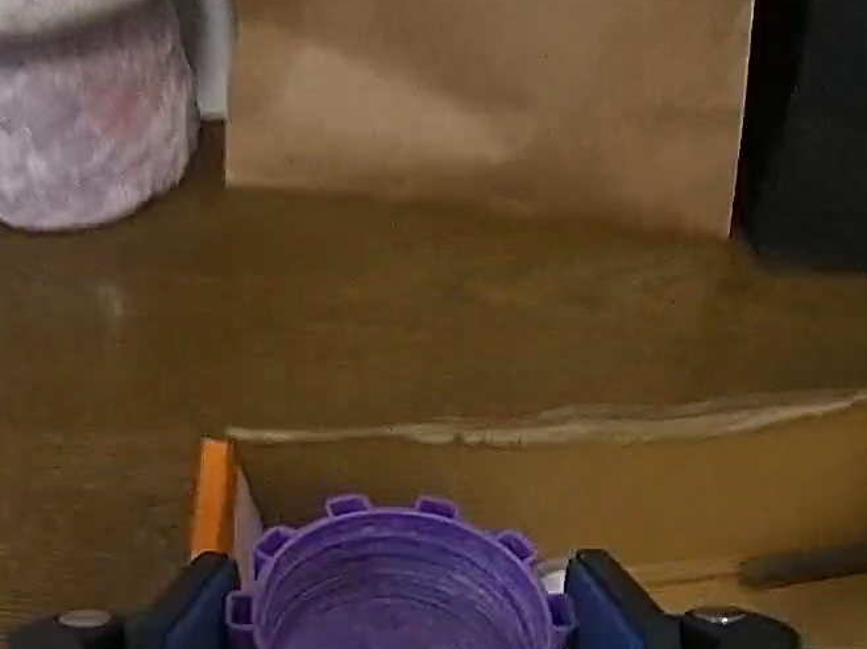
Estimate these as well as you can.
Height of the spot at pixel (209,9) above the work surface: 5.9 cm
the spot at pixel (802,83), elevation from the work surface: 7.8 cm
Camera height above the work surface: 23.0 cm
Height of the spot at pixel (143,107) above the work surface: 4.3 cm
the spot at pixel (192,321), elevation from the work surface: 0.0 cm
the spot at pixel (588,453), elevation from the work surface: 5.9 cm
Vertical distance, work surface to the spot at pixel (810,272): 0.0 cm
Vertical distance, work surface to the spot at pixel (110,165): 2.7 cm
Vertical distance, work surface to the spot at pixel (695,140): 4.1 cm
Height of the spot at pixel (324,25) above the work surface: 6.7 cm
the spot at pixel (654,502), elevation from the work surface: 4.0 cm
